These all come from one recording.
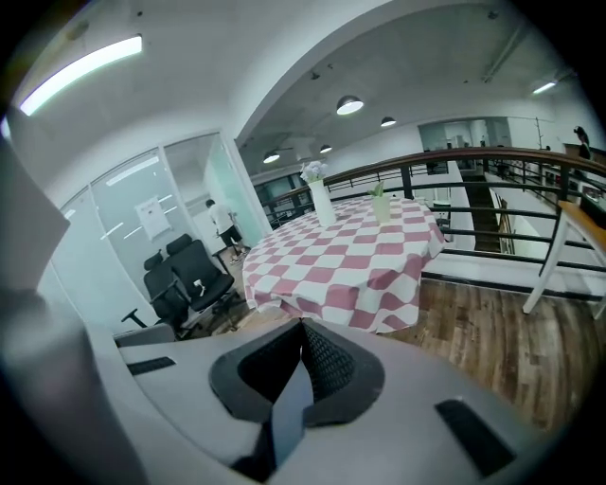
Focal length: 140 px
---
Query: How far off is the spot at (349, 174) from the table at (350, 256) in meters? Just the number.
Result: 1.04
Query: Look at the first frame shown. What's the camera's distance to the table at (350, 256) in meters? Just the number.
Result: 0.43
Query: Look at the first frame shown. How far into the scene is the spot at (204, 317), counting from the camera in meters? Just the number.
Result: 1.62
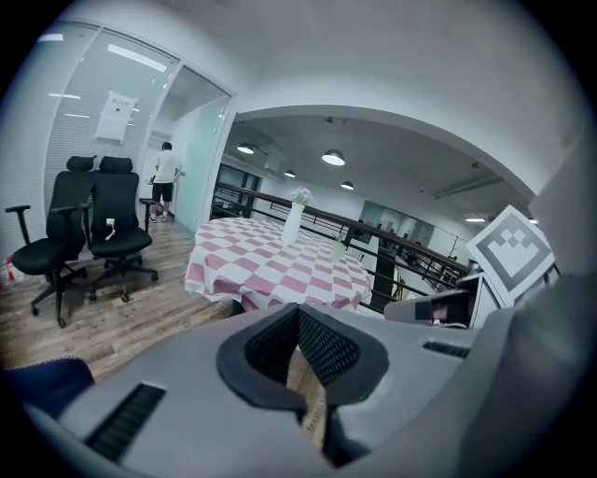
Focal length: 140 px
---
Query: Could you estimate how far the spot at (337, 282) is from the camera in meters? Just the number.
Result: 0.54
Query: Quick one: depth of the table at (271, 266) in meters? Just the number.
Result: 0.51
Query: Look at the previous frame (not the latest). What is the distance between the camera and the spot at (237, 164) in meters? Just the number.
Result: 1.97
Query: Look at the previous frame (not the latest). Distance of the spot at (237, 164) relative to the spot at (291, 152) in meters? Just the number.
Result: 3.75
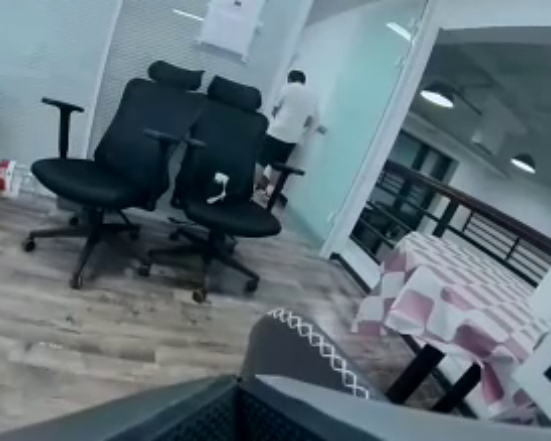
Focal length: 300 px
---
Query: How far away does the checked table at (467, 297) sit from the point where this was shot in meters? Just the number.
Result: 0.66
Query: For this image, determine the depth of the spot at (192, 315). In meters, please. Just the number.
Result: 1.35
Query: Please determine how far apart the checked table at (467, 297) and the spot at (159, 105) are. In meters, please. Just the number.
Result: 1.64
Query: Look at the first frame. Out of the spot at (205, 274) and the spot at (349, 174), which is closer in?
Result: spot at (349, 174)
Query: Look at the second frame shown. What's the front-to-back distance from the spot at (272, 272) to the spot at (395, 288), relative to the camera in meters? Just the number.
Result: 4.26
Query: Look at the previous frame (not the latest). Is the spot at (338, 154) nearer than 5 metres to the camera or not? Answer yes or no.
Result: Yes
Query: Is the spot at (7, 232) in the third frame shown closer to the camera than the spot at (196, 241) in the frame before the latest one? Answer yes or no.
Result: No
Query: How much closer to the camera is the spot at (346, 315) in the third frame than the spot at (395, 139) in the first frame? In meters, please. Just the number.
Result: 2.00
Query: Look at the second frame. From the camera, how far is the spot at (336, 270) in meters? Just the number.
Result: 0.65
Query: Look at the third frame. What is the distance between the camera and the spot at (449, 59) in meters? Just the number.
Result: 4.79
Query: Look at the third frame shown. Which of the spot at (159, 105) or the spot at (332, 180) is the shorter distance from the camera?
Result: spot at (159, 105)
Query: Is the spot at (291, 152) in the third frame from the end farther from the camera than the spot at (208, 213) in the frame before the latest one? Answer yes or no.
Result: Yes
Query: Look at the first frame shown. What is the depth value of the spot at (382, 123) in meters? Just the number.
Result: 3.70
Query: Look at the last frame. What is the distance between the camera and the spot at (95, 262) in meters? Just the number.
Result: 1.39
